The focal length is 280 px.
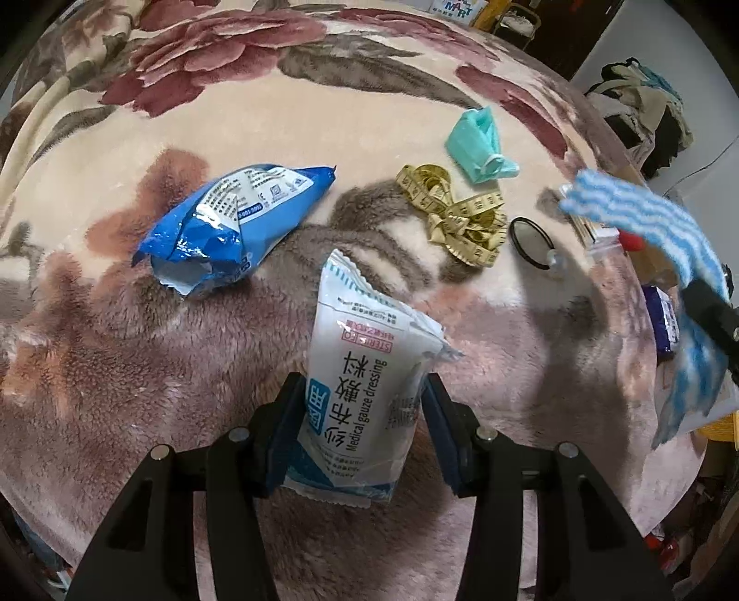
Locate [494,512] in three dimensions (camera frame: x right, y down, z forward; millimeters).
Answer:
(29, 46, 48)

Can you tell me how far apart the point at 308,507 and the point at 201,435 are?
7.1 centimetres

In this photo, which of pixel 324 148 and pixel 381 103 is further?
pixel 381 103

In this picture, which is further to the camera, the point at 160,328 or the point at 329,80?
the point at 329,80

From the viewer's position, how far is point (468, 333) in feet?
0.559

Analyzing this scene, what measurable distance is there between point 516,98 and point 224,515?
53.7cm

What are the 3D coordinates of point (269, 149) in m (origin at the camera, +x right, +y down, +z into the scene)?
(-0.085, -0.137, 0.207)

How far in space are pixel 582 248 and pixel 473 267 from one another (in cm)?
15.7

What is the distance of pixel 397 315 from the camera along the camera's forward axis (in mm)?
95

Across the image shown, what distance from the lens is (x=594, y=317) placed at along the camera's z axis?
19.5 cm

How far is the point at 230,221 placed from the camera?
0.116 metres

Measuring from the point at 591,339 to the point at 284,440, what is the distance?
0.805 ft

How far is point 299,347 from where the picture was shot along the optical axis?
5.82 inches

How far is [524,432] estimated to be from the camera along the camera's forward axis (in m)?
0.161

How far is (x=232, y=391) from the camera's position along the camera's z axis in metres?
0.142

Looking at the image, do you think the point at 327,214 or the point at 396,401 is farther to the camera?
the point at 327,214

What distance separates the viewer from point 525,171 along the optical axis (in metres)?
0.239

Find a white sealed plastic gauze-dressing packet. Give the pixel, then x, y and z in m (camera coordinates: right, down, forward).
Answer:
[365,393], at (-0.001, 0.027, 0.090)
